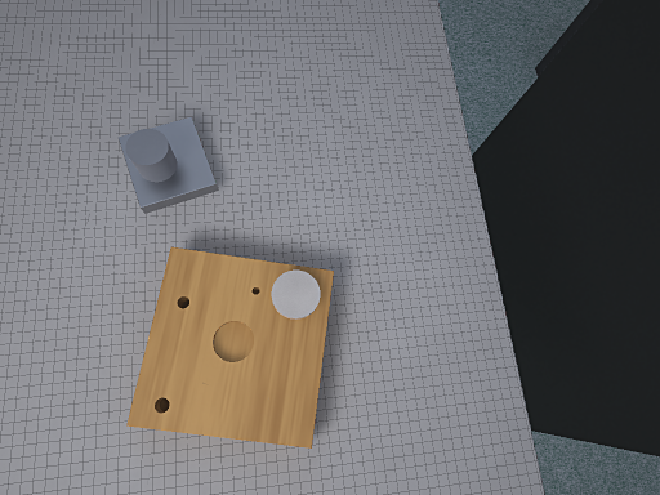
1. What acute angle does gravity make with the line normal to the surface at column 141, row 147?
0 degrees
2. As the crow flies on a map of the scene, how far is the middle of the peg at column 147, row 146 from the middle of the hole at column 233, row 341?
16.6 cm
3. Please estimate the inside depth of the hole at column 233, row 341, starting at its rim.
0.5 cm
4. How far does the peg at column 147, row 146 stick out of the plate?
3.0 cm
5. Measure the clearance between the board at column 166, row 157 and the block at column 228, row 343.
4.6 cm
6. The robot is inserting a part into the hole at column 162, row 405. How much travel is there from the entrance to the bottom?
1.3 cm
